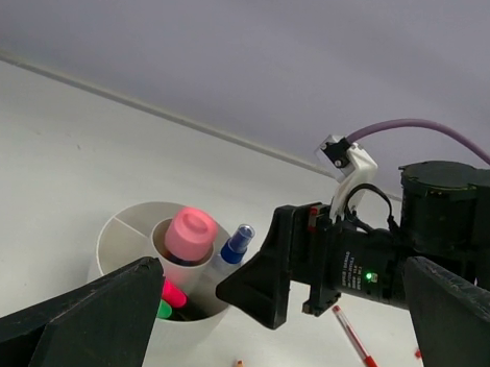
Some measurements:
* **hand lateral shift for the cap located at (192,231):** 0.086 m to the left
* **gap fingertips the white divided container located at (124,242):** 0.304 m
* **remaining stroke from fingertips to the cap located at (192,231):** 0.136 m
